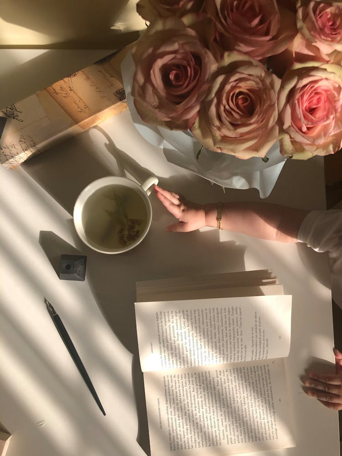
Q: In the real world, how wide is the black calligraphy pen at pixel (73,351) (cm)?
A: 0.9 centimeters
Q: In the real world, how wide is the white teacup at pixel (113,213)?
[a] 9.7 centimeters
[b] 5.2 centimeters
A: a
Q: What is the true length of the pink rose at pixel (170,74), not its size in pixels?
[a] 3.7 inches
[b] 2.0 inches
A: a
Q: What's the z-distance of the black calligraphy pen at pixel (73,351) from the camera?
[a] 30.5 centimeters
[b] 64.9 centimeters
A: b
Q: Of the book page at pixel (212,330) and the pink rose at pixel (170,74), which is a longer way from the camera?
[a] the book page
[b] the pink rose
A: a
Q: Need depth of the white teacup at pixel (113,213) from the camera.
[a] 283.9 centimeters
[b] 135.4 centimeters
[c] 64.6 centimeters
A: c
